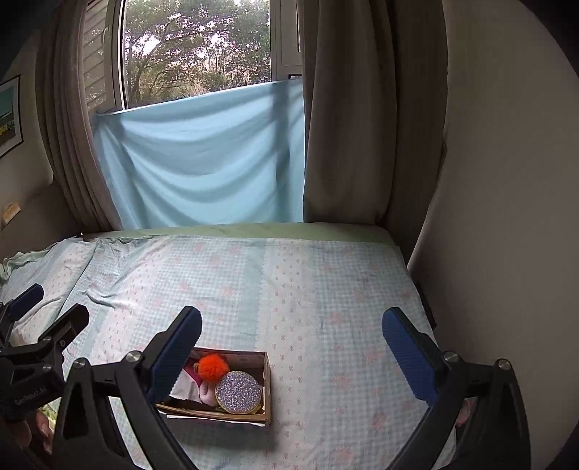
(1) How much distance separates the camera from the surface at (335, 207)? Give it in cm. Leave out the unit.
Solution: 94.5
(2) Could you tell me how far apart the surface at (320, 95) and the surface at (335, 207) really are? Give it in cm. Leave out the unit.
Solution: 47.9
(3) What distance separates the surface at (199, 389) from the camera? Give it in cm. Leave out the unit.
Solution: 42.6
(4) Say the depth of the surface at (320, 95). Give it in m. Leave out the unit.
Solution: 0.633
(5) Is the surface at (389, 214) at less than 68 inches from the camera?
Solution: yes
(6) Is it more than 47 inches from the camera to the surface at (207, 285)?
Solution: no
